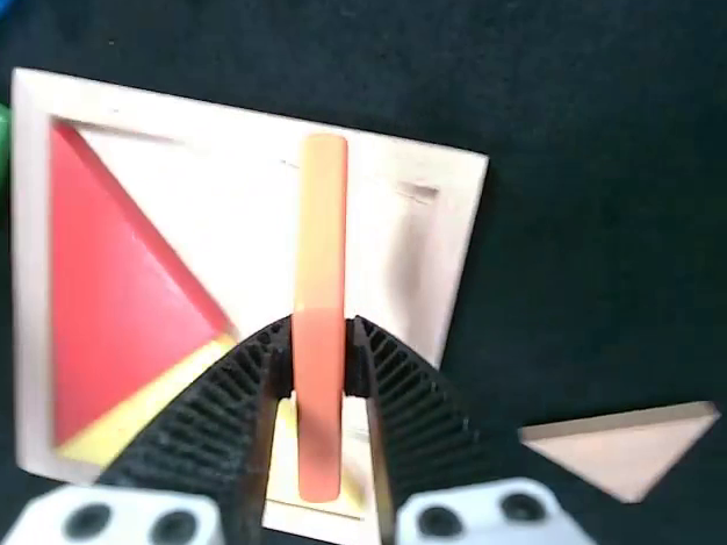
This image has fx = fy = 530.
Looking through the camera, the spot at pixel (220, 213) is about 14.5 cm away.
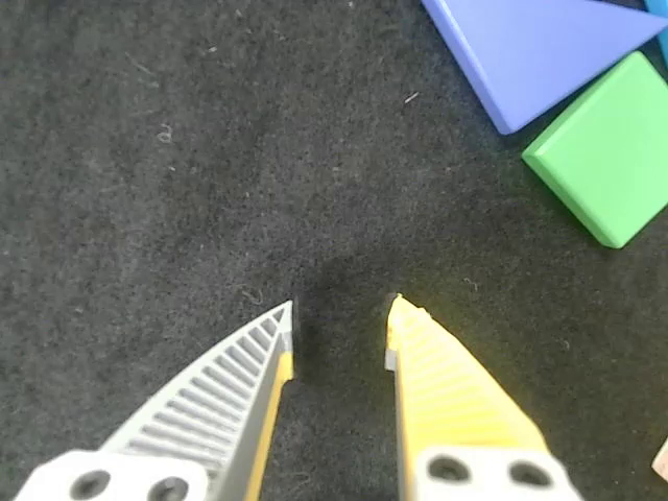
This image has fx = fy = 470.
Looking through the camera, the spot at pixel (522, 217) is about 13.0 cm away.
